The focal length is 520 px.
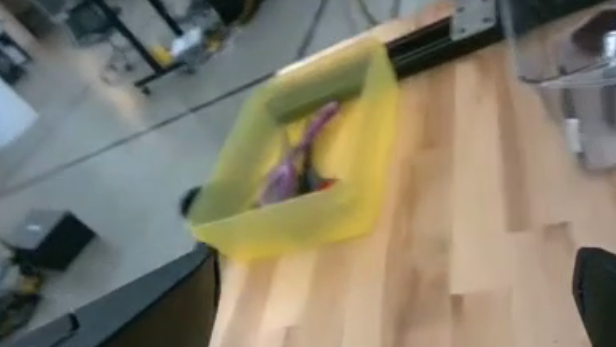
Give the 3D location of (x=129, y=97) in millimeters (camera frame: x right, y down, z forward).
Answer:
(-1666, -716, 5035)

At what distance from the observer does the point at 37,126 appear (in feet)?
18.63

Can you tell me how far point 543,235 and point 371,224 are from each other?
156 millimetres

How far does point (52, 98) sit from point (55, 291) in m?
3.48

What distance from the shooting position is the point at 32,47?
5.40m

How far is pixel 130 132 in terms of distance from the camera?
426.7 cm

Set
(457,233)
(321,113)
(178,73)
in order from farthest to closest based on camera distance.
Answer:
(178,73), (321,113), (457,233)

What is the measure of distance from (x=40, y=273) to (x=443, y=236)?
3357mm

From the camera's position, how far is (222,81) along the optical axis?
3.99m

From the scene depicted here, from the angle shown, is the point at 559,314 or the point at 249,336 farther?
the point at 249,336

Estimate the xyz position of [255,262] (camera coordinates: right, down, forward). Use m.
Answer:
(-0.051, 0.090, 0.529)

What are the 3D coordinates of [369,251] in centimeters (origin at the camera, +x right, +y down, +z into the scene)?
(5.4, 6.8, 44.8)

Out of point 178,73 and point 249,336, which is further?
point 178,73

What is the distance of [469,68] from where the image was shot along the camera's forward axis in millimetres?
564

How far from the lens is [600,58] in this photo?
446 millimetres

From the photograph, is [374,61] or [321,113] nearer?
[374,61]

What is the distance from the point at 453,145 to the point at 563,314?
0.21 m

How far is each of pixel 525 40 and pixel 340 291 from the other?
0.816ft

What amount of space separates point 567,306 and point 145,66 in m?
5.21

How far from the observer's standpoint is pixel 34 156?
5.33 meters

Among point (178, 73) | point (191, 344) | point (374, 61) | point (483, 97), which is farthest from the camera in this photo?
point (178, 73)

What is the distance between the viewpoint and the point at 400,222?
1.481 ft

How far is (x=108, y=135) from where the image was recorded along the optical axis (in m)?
4.51
